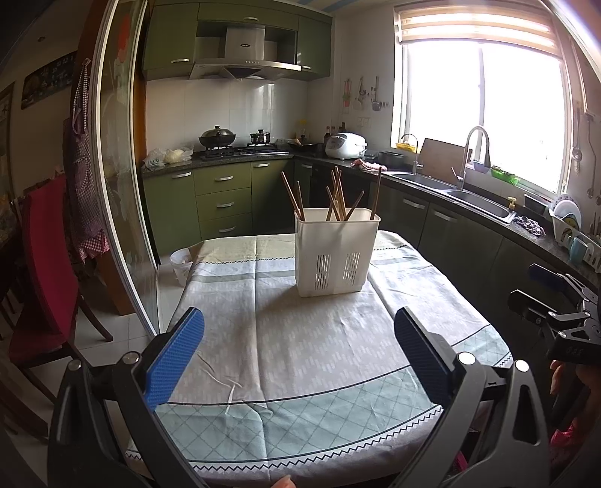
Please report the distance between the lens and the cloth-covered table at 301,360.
0.31 m.
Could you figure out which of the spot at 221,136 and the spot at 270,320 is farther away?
The spot at 221,136.
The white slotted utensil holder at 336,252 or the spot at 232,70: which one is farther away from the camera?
The spot at 232,70.
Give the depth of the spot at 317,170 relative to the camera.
1.66 m.
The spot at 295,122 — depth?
2.32 m.
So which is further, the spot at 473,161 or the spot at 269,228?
The spot at 269,228.
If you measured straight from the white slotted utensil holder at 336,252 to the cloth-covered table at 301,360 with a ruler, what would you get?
0.19 m.
